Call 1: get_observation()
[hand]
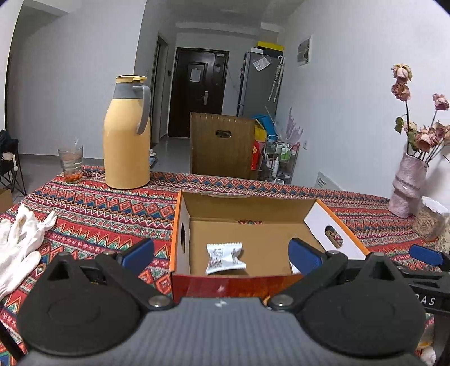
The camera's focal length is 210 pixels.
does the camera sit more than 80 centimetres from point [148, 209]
nope

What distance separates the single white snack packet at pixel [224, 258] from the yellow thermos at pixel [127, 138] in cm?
38.4 centimetres

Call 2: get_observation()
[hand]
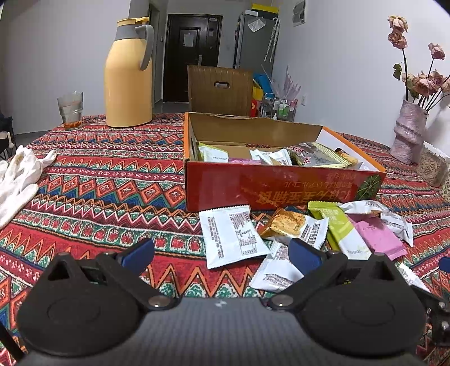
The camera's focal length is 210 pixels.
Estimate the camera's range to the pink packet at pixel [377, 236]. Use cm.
21.5 centimetres

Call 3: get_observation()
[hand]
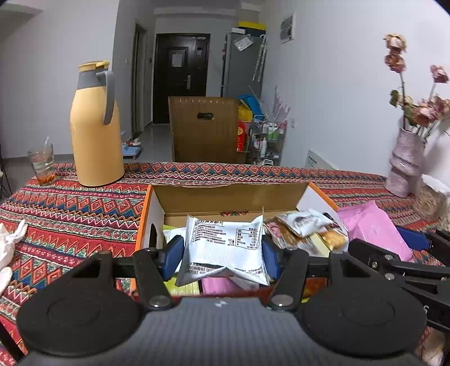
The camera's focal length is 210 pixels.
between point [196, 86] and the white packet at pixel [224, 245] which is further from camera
point [196, 86]

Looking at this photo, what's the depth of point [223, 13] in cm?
321.4 centimetres

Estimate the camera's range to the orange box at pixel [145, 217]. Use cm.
27.7 centimetres

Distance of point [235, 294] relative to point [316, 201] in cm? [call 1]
32.7 centimetres

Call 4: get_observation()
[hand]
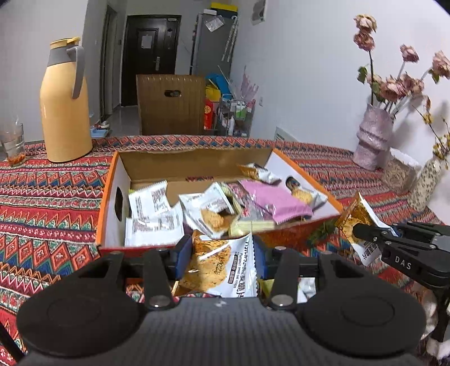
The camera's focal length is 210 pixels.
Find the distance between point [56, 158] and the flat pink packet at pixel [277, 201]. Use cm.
51.7 centimetres

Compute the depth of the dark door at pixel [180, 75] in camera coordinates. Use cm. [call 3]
412.0 centimetres

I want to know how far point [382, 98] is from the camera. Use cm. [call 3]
75.3 centimetres

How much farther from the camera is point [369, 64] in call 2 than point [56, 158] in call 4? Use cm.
45.5 centimetres

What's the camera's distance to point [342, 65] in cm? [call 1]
122.5 centimetres

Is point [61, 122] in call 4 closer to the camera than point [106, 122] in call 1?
yep

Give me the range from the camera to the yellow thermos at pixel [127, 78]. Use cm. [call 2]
45.0 centimetres

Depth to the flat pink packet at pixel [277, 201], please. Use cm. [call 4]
27.4 centimetres

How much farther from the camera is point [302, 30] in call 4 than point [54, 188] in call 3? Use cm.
67.5 centimetres

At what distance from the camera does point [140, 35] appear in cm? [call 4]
336.8 centimetres

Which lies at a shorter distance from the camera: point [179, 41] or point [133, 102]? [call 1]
point [133, 102]

